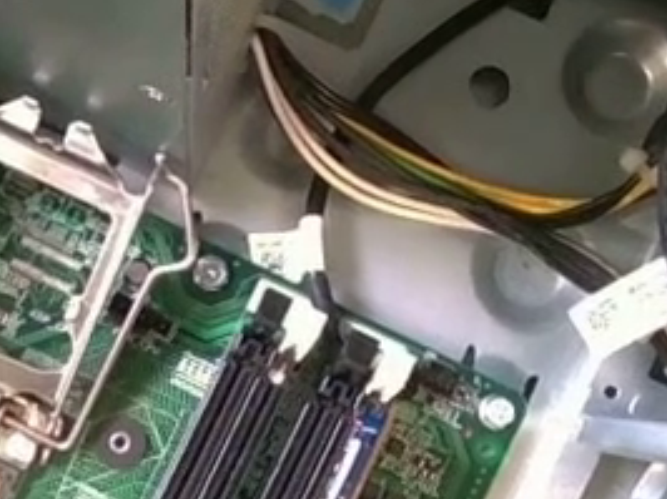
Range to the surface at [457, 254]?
24.5 cm

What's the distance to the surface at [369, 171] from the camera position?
23.2 cm

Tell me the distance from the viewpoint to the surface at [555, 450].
23.8 cm

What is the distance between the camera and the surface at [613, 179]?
25.4 cm

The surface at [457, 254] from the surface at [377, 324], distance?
2.8 cm

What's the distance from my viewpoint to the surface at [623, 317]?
21.2 cm

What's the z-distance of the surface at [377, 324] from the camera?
23.2 cm

